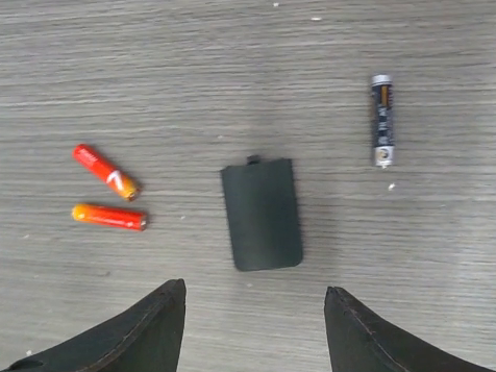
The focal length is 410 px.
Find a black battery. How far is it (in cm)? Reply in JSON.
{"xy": [381, 119], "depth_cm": 19.2}
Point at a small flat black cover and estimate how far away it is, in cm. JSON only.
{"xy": [263, 215], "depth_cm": 21.5}
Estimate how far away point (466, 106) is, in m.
0.191
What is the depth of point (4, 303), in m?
0.265
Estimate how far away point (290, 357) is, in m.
0.229
